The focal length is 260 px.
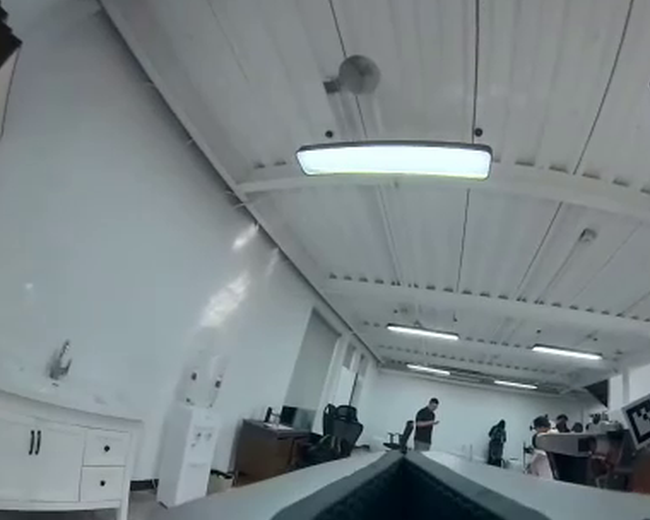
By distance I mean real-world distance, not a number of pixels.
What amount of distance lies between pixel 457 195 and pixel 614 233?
1.467 m

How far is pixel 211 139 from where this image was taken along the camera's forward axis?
89.07 inches

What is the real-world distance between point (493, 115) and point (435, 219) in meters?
1.085

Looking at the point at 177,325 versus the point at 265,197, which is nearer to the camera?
the point at 177,325

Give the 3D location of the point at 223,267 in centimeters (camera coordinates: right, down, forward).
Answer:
(-103.0, 5.3, 270.7)

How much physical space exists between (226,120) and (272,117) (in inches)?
18.08

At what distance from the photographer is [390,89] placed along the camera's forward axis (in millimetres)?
1543

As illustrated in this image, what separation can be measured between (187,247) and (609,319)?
4958mm

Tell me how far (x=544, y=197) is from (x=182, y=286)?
9.639 ft

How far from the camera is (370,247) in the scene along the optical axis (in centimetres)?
303.9

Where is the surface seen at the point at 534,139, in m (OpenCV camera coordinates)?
(1.258, -0.877, 1.309)

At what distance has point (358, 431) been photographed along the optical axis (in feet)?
8.994

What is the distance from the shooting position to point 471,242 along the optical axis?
230.5 centimetres

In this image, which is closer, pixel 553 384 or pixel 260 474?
pixel 260 474

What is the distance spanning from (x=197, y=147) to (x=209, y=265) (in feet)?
3.511

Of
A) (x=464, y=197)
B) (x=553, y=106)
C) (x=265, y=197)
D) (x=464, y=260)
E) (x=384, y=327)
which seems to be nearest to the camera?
(x=553, y=106)

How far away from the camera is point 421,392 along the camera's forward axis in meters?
4.144

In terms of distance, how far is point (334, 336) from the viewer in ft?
16.510

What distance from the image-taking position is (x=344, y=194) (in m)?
2.488

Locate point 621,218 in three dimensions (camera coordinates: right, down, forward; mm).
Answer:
(2267, -528, 1248)

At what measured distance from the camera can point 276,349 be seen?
3417mm

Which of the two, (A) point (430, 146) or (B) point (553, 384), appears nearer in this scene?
(A) point (430, 146)

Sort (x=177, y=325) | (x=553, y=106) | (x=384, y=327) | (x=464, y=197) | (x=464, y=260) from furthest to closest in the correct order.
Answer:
1. (x=384, y=327)
2. (x=464, y=260)
3. (x=177, y=325)
4. (x=464, y=197)
5. (x=553, y=106)
